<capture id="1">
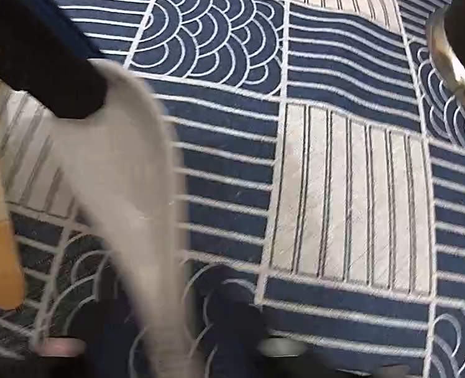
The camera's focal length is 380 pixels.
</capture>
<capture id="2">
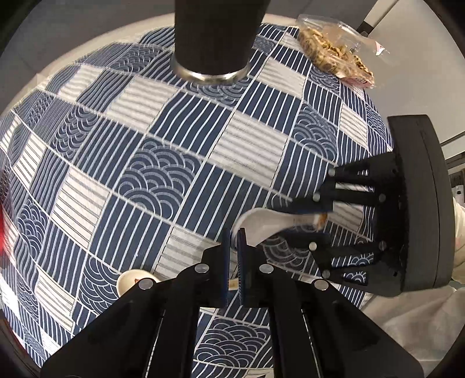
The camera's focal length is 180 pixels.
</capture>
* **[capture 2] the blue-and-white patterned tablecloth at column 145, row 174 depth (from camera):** 168mm
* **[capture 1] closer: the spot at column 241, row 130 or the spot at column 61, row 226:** the spot at column 61, row 226
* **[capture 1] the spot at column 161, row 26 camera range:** 180mm
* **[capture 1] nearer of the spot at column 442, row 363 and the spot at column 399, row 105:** the spot at column 442, row 363
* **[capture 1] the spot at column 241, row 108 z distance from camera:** 162mm
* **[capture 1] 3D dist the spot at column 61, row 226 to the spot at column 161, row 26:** 112mm
